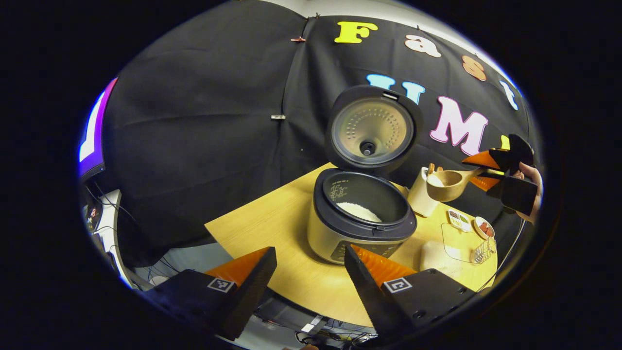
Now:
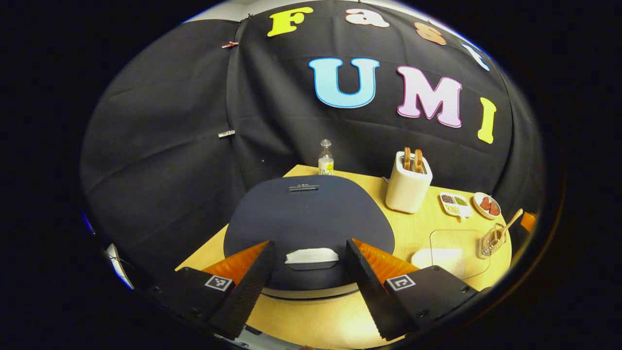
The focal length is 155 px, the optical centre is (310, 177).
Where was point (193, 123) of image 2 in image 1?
[251, 100]
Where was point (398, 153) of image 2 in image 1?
[423, 168]
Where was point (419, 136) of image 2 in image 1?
[442, 159]
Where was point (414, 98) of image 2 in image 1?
[446, 125]
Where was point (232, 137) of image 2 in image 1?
[281, 121]
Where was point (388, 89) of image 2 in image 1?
[427, 114]
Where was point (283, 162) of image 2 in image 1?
[320, 155]
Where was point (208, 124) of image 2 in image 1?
[265, 104]
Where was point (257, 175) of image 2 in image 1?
[293, 161]
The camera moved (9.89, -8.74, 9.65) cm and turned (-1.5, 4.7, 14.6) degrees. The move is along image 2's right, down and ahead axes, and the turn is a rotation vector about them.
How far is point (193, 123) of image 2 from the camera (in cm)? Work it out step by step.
Same point in image 1: (251, 100)
Lens distortion: too large to triangulate
Depth ≈ 57.0 cm
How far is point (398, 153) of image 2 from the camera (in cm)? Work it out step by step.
Same point in image 1: (423, 168)
Lens distortion: too large to triangulate
Depth ≈ 50.8 cm
